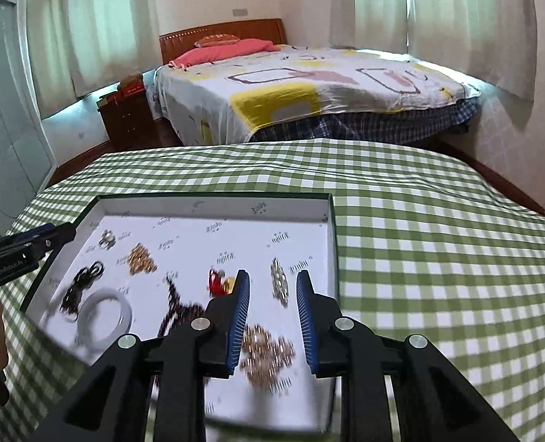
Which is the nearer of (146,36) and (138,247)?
(138,247)

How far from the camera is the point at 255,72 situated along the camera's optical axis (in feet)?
2.38

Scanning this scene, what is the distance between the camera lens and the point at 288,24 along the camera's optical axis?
2.04 meters

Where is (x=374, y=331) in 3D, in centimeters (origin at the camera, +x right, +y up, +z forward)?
(8.1, -8.8, 16.7)

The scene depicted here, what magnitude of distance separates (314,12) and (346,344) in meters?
2.60

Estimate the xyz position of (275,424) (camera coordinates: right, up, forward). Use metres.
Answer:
(0.002, -0.138, 0.122)

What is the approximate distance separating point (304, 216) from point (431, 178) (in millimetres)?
253

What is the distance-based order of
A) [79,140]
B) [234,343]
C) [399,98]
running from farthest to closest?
1. [79,140]
2. [399,98]
3. [234,343]

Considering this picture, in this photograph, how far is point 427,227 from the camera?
0.24 meters

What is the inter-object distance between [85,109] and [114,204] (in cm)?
235.6

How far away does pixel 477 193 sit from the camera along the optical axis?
300 mm

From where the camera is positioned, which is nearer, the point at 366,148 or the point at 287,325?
the point at 287,325

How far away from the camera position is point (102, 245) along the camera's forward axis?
0.26 metres

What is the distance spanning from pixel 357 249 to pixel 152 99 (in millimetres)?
2398

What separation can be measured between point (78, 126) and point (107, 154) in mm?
1987

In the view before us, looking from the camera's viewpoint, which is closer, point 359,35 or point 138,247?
point 138,247

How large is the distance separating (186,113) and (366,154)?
731mm

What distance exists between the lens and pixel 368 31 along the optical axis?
124.7 centimetres

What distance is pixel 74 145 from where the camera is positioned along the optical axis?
178.9 cm

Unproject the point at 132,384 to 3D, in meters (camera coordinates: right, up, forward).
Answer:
(-0.039, -0.046, 0.049)

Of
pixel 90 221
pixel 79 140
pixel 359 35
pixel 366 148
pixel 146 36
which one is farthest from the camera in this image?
pixel 79 140

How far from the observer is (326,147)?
0.41 metres

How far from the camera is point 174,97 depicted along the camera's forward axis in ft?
3.31
